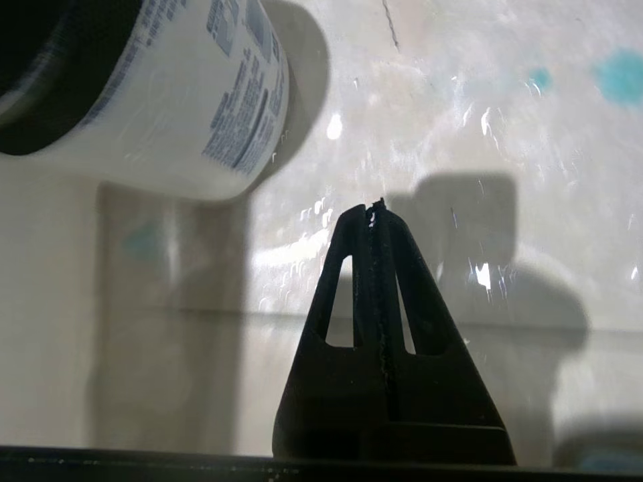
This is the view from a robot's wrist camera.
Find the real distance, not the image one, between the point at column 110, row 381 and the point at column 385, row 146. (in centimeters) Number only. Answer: 20.7
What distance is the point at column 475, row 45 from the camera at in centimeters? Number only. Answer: 23.3
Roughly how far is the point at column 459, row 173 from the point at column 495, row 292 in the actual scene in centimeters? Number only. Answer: 6.7
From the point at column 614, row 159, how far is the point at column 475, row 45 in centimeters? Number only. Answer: 9.5
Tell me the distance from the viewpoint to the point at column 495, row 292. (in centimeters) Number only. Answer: 22.8
